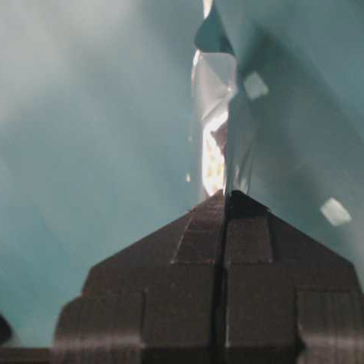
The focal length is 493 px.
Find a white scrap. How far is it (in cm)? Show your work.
Location: (336, 212)
Edges: (325, 201), (345, 224)
Size in pixels = sqrt((345 - 325)^2 + (224 - 201)^2) = 30 px
Actual size ≈ 1.8 cm
Depth = focal length * actual size / size in pixels = 493 * 1.8 / 30 = 29.6 cm
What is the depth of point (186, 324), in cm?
8.4
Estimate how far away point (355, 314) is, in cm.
7.8
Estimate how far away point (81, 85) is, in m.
0.314
